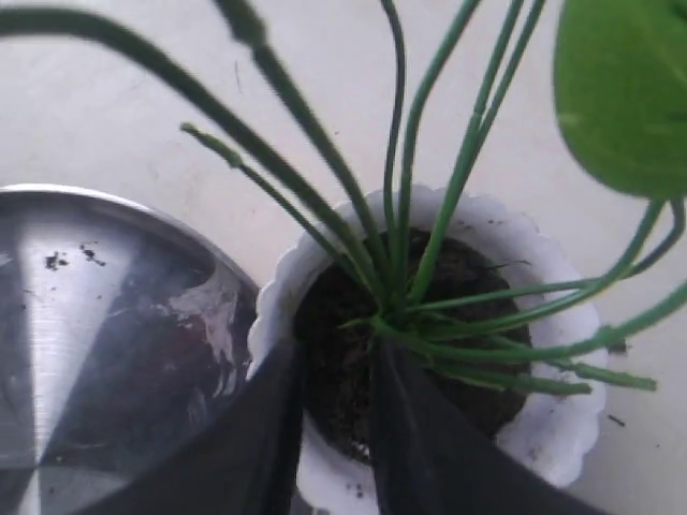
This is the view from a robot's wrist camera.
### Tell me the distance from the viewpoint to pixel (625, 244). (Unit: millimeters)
~290 mm

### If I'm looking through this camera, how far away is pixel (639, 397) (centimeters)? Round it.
~28 cm

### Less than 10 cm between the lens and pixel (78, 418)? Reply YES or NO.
NO

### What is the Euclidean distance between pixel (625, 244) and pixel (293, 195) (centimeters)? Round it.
~18 cm

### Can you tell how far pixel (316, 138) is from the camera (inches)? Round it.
~11 in

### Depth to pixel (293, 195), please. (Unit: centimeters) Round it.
~28 cm

